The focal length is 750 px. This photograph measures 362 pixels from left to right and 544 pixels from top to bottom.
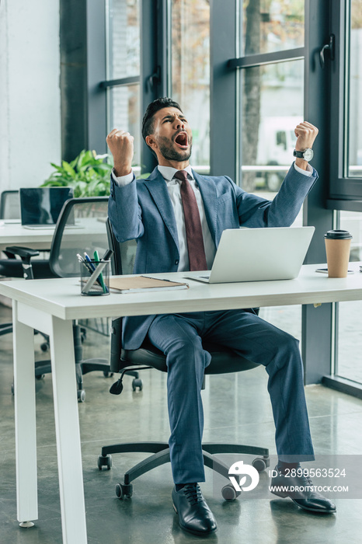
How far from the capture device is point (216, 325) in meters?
2.50

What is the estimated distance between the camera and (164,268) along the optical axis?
2.56m

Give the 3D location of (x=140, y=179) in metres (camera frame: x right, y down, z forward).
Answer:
(-0.14, -0.33, 2.71)

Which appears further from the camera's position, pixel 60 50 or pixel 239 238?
pixel 60 50

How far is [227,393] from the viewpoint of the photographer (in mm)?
3730

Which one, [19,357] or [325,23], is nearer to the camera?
[19,357]

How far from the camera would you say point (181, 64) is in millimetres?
4883

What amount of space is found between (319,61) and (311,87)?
0.43ft

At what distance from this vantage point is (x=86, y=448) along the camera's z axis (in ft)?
9.59

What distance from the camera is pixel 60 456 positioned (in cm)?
191

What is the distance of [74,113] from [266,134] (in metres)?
2.45

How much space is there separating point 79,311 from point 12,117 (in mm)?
4559

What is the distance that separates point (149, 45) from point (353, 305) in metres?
2.44

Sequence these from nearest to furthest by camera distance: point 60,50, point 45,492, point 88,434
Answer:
point 45,492
point 88,434
point 60,50

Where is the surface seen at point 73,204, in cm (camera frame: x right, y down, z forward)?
(-52, -33, 364)

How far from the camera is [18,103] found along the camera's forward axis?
602 cm

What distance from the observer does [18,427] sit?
2.22m

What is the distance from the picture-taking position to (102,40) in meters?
6.07

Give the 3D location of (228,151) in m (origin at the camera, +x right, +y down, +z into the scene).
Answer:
(0.29, -0.72, 4.47)

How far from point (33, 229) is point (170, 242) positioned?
1780 millimetres

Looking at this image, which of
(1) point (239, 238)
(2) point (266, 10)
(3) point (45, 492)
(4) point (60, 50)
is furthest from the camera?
(4) point (60, 50)

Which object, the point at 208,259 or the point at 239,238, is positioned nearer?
the point at 239,238

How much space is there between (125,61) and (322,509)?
4.26 metres
